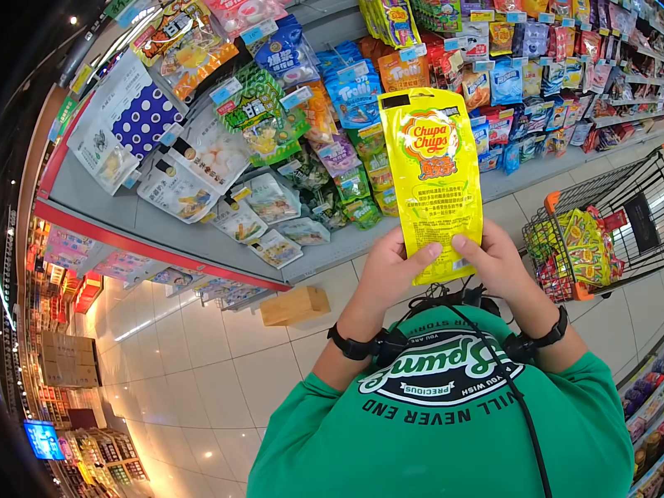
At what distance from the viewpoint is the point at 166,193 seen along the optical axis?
2.507 feet

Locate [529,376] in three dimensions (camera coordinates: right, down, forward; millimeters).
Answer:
(223, 149, 200)

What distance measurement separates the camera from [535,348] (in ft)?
0.829

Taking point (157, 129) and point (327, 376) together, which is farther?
point (157, 129)

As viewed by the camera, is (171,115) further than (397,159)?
Yes

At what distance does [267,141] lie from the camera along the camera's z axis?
0.684 m

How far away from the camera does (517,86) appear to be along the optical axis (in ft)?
2.122

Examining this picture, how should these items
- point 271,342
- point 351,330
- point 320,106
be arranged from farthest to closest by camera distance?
point 271,342 → point 320,106 → point 351,330

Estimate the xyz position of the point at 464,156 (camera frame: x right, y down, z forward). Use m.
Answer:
(0.141, -0.103, 0.237)

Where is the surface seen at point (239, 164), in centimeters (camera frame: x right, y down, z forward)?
(-32.7, -29.2, 81.3)

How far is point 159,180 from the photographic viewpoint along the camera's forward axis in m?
0.719

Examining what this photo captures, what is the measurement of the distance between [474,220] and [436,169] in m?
0.076

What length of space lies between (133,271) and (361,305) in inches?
44.58

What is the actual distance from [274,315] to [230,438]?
1473 millimetres

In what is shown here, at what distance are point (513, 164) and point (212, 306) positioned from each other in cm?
237.9

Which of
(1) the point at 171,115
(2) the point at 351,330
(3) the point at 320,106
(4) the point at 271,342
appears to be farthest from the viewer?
(4) the point at 271,342

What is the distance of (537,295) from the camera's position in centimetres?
24.8

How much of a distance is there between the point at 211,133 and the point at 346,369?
757 mm

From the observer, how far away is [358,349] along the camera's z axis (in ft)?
1.150

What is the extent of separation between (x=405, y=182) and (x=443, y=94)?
0.117 meters

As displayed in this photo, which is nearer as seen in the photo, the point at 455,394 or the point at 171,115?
the point at 455,394

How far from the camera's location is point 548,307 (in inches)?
9.68

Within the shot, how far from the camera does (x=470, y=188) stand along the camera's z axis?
0.248 m
